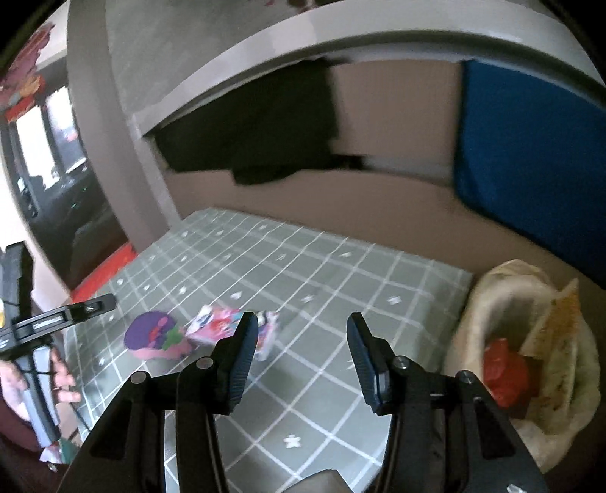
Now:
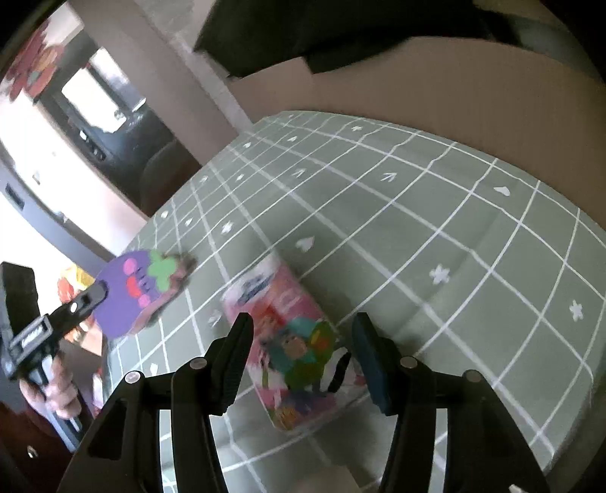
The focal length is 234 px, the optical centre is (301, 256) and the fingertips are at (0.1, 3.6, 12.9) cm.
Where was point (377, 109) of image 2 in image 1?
[277, 213]
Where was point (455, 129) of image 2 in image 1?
[325, 224]
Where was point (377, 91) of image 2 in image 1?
[277, 201]
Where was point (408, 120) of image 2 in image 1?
[296, 220]
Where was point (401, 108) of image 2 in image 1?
[291, 213]
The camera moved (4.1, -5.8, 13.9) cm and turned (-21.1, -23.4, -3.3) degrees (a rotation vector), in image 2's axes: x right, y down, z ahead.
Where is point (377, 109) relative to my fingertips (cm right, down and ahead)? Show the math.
Match in image 1: (277, 213)
Lens distortion: too large to triangulate
Estimated depth ≈ 24.1 cm
Right of the camera ≈ 9.6 cm
Down from the camera ≈ -18.6 cm
From the fingertips = (right, down, depth) − fingertips = (9.6, -18.6, 24.1) − (0.1, 3.6, 12.9) = (9.5, -22.2, 11.2) cm
If I closed now, would that point be between the fingertips? no
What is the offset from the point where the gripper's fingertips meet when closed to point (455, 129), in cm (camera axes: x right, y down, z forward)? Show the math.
Match in image 1: (325, 224)
Lens distortion: too large to triangulate
Estimated depth ≈ 16.9 cm
Right of the camera ≈ 15.3 cm
Down from the camera ≈ -12.6 cm
From the fingertips = (right, down, depth) − fingertips = (15.3, -12.6, 16.9) − (0.1, 3.6, 12.9) = (15.2, -16.2, 4.0) cm
If I closed now, would that point be between the fingertips? no
